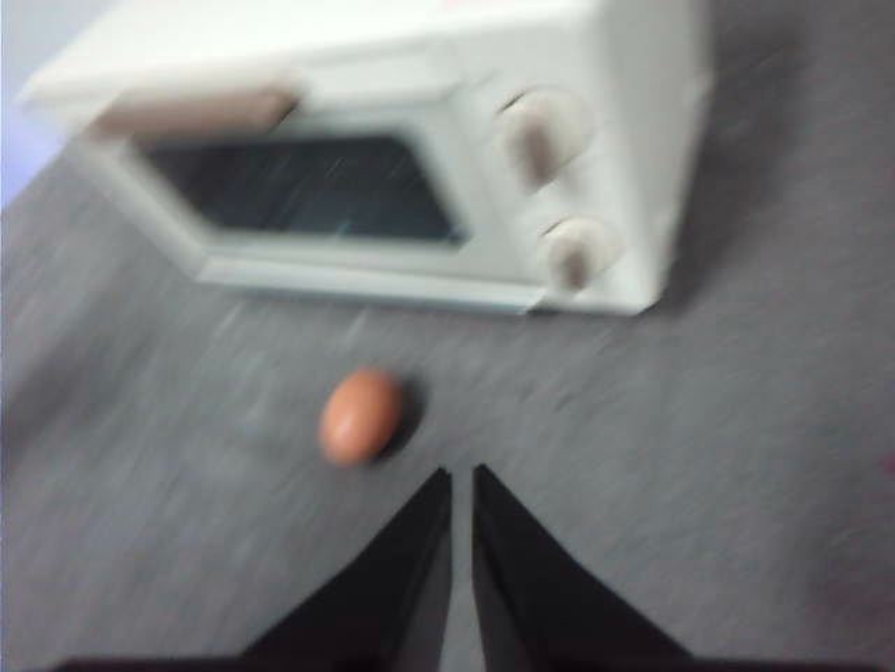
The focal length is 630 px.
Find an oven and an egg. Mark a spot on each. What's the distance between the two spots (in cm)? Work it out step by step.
Oven: pixel (418, 153), depth ≈ 31.4 cm
Egg: pixel (362, 416), depth ≈ 35.9 cm
Difference in the image plane ≈ 14.1 cm
Depth difference = 35.9 - 31.4 = 4.5 cm
Distance = √(difference in the image plane² + depth difference²) = √(14.1² + 4.5²) = 14.8 cm
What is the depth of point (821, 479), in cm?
29.4
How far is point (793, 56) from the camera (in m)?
0.47
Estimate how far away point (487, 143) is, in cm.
29.0
